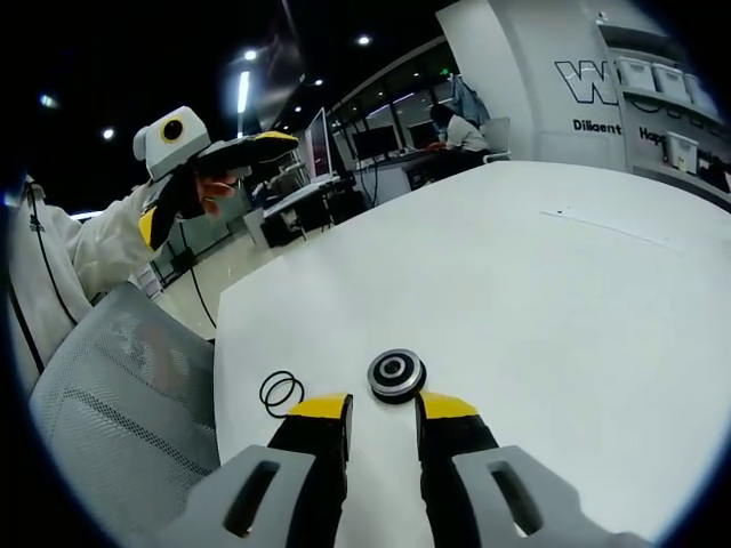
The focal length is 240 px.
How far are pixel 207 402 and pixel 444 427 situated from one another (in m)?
0.305

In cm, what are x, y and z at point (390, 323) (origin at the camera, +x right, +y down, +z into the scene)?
(1.5, 4.4, 24.3)

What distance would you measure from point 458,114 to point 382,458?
249.5 centimetres

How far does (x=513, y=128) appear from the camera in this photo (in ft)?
5.369

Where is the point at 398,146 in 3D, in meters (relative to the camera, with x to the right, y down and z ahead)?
(0.268, -1.598, 2.579)

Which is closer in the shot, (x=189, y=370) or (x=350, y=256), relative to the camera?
(x=189, y=370)

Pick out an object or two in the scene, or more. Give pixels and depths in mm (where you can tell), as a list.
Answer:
- wheel [396, 375]: 161 mm
- rings [280, 392]

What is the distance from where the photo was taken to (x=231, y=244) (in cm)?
448.4

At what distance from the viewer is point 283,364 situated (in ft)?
0.772

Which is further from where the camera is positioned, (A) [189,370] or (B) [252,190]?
(B) [252,190]

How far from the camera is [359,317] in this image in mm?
267

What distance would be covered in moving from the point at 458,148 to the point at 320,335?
6.581 ft

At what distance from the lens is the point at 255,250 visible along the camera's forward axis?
3.701 meters

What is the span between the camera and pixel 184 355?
25.2 centimetres

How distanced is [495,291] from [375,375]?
150mm

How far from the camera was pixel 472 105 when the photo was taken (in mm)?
1700

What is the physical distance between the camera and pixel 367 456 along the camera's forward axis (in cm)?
13.1

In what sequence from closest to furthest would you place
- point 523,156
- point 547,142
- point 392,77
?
point 547,142
point 523,156
point 392,77
